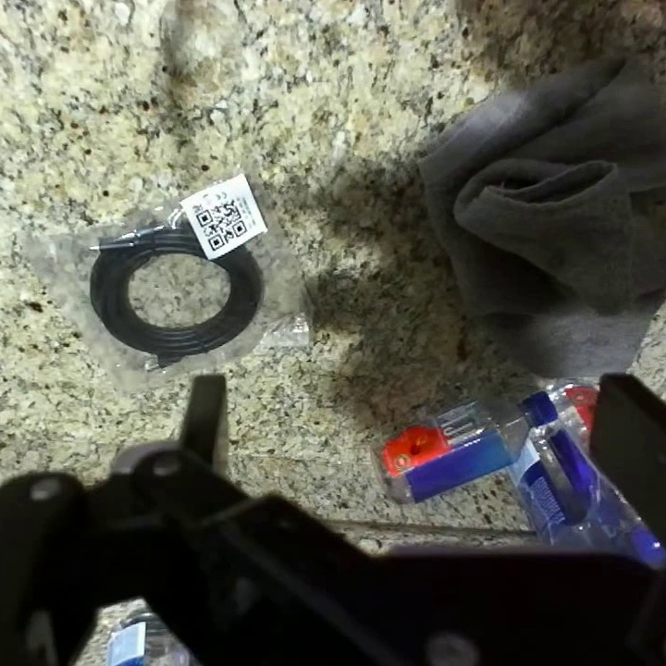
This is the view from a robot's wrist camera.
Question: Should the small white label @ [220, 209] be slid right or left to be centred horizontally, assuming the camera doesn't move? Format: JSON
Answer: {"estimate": "right"}

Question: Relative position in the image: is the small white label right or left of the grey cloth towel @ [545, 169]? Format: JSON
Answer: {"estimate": "left"}

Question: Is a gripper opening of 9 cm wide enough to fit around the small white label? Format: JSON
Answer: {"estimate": true}

